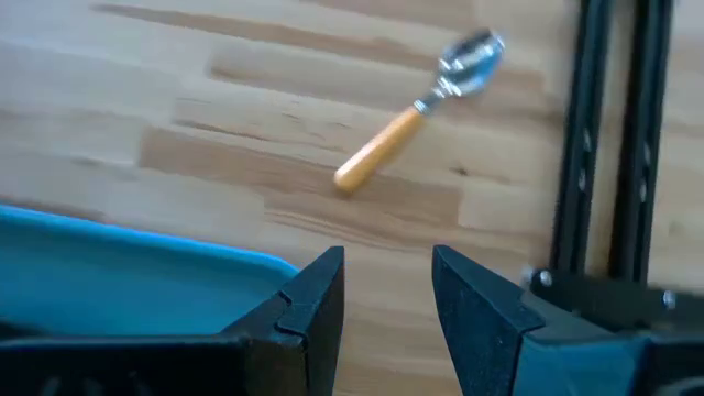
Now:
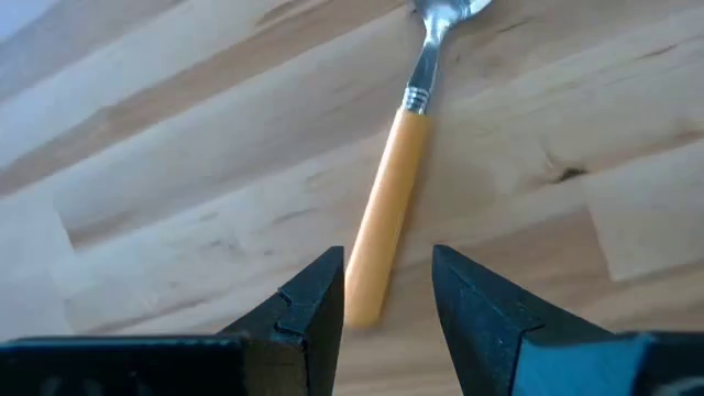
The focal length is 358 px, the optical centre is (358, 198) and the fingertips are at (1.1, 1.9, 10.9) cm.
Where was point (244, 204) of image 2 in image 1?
[319, 107]
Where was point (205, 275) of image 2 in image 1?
[276, 128]
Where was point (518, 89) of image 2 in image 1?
[459, 129]
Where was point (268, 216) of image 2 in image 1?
[327, 119]
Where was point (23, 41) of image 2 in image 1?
out of view
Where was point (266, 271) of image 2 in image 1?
[310, 142]
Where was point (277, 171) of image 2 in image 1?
[344, 102]
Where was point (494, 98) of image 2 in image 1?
[449, 127]
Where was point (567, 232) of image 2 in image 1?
[448, 195]
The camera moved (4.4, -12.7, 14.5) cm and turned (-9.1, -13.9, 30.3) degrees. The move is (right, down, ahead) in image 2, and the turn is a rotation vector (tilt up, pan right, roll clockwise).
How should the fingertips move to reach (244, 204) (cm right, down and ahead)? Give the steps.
Match in image 1: (319, 107)
Lens distortion: small
Corrected for the turn = (319, 107) rotated by (9.1, 13.9, -30.3) degrees = (345, 59)
Parallax in y = 59 - 204 = -145 px
Pixels from centre = 59 - 198 = -139 px
Depth = (focal length · move down - pixels from centre · move ahead) / parallax = (358 · (-12.7) - (-139) · 14.5) / (-145) = (-4546.6 - (-2015.5)) / (-145) = -2531.1 / (-145) = 17.5 cm
Right of the camera = (x - centre x) · depth / focal length = (244 - 358) · 17.5 / 358 = -5.6 cm
Down from the camera = (y - centre y) · depth / focal length = (204 - 198) · 17.5 / 358 = 0.3 cm
From the fingertips = (right, down, depth) - fingertips = (-5.6, 0.3, 17.5) - (1.1, 1.9, 10.9) = (-6.7, -1.6, 6.6) cm
Between the fingers? no
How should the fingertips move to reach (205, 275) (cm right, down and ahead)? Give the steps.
Match in image 1: (276, 128)
Lens distortion: small
Corrected for the turn = (276, 128) rotated by (9.1, 13.9, -30.3) degrees = (321, 102)
Parallax in y = 102 - 275 = -173 px
Pixels from centre = 102 - 198 = -96 px
Depth = (focal length · move down - pixels from centre · move ahead) / parallax = (358 · (-12.7) - (-96) · 14.5) / (-173) = (-4546.6 - (-1392)) / (-173) = -3154.6 / (-173) = 18.2 cm
Right of the camera = (x - centre x) · depth / focal length = (205 - 358) · 18.2 / 358 = -7.8 cm
Down from the camera = (y - centre y) · depth / focal length = (275 - 198) · 18.2 / 358 = 3.9 cm
From the fingertips = (right, down, depth) - fingertips = (-7.8, 3.9, 18.2) - (1.1, 1.9, 10.9) = (-8.9, 2.0, 7.3) cm
Between the fingers? no
